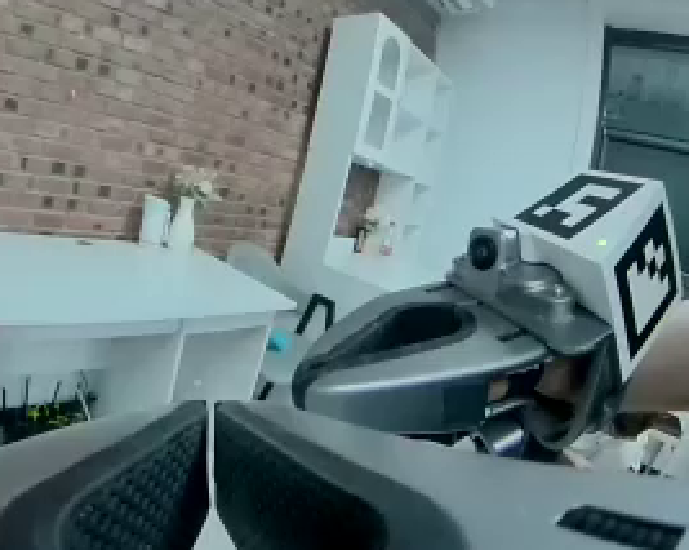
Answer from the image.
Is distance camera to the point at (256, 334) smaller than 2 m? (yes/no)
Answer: Yes
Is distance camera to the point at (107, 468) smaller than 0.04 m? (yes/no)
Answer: No
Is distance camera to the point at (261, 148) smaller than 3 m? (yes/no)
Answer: Yes
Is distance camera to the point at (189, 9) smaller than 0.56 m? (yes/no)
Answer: No
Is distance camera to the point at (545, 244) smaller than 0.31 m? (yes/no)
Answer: Yes
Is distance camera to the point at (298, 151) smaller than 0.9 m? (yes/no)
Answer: No
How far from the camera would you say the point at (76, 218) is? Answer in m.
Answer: 1.039 m
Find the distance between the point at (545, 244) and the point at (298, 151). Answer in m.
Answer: 1.721 m
